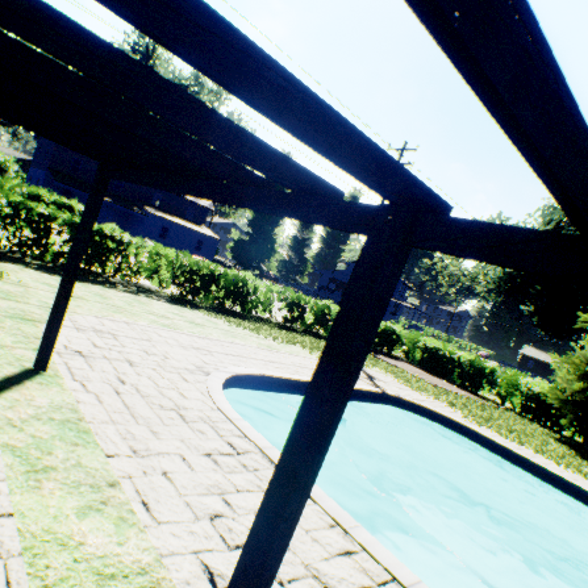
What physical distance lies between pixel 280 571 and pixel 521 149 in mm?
3953

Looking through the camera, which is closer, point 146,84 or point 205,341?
point 146,84

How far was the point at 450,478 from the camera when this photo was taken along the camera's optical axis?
45.6 feet

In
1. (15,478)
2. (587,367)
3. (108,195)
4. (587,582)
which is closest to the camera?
(15,478)

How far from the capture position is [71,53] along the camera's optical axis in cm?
171

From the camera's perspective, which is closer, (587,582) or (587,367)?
(587,582)

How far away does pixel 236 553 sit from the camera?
372 cm

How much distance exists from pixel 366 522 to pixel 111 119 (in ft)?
38.4

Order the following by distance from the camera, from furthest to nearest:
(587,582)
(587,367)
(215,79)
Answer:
(587,367), (587,582), (215,79)

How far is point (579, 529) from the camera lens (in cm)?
1154

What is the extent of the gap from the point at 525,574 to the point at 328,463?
5.81 meters

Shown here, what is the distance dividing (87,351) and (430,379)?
19.3 metres

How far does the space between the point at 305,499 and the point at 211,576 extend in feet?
5.92

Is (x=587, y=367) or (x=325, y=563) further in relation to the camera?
(x=587, y=367)

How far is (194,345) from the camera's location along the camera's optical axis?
10.4 m

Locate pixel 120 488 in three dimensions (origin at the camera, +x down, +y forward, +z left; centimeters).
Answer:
(192, 392, 171)

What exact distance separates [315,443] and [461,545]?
12595 millimetres

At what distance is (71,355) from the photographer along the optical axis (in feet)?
21.7

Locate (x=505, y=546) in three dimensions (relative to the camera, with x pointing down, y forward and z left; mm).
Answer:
(7274, 12473, -5995)

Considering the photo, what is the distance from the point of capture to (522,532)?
1230 centimetres

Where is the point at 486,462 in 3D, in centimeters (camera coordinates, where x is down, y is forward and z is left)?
(519, 1334, -579)

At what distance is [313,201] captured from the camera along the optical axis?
8.53 feet

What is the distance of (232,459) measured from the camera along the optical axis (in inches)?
213
